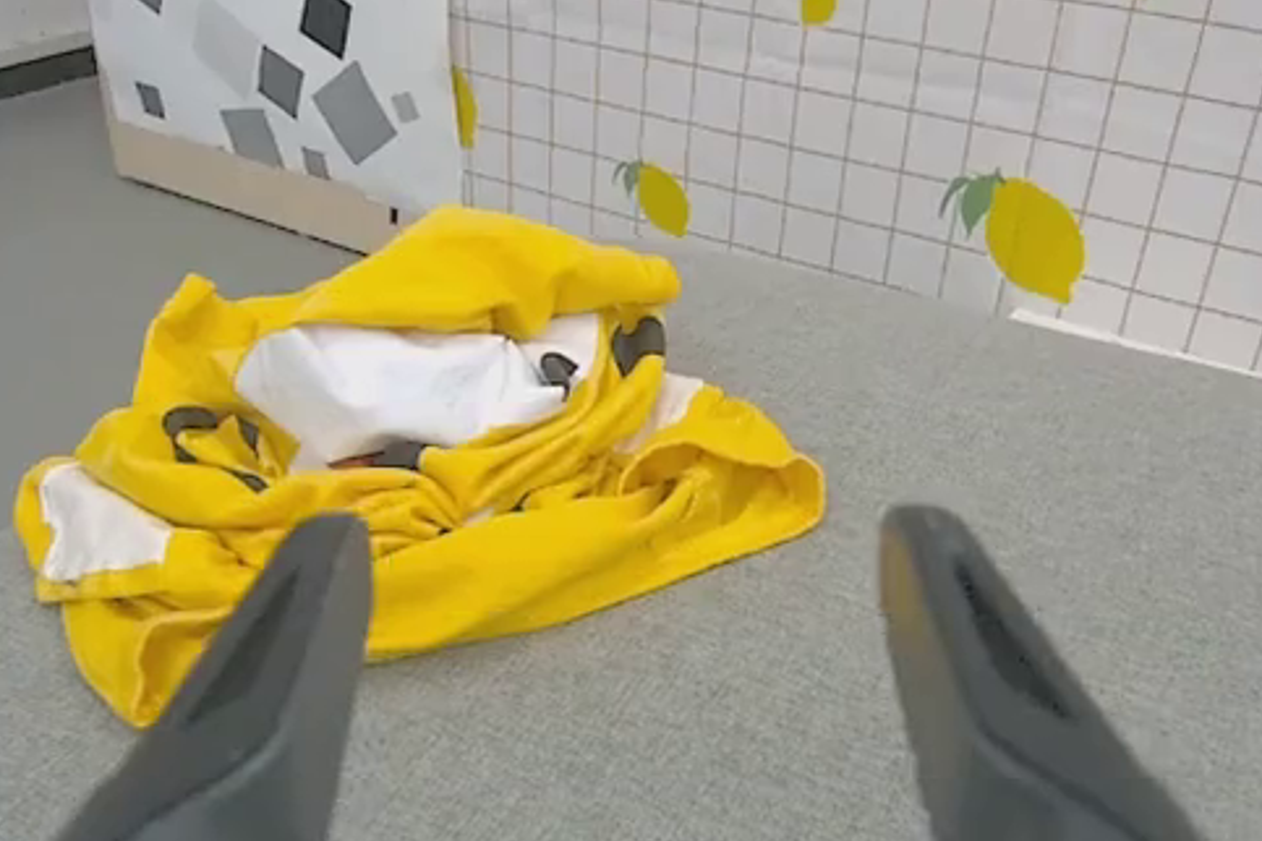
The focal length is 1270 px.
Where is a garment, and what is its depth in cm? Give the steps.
Pixel: (617, 484)
Endpoints: (23, 549), (668, 369)
Size in pixels = √((668 − 23)² + (549 − 369)²) = 670 px
Physical size ≈ 19.6 cm
Distance from the camera = focal length × physical size / size in pixels = 1270 × 19.6 / 670 = 37.2 cm
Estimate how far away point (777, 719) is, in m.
0.304
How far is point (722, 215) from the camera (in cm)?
111.9
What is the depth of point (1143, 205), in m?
0.925
